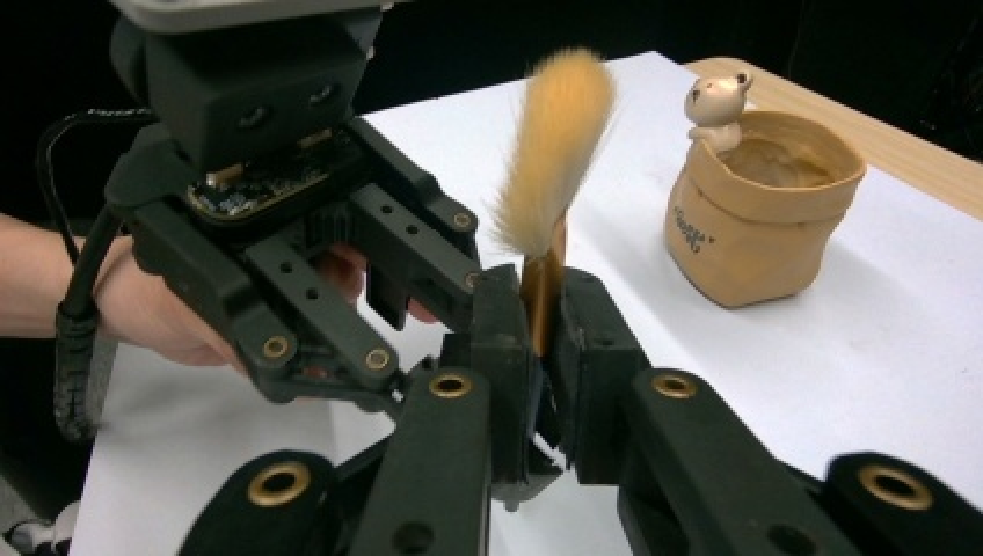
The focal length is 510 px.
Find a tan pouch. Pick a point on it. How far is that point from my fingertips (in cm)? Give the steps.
Where the fingertips would meet: pixel (530, 306), depth ≈ 11.2 cm
Tan pouch: pixel (763, 195), depth ≈ 21.6 cm
Forward = object depth - fingertip depth = 21.6 - 11.2 = 10.4 cm
Right of the fingertips ≈ 10.9 cm
Down from the fingertips ≈ -4.2 cm
Total distance = √(forward² + right² + down²) = √(10.4² + 10.9² + (-4.2)²) = 15.6 cm
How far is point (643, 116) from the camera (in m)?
0.430
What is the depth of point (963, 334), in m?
0.242
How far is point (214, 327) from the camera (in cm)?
12.5
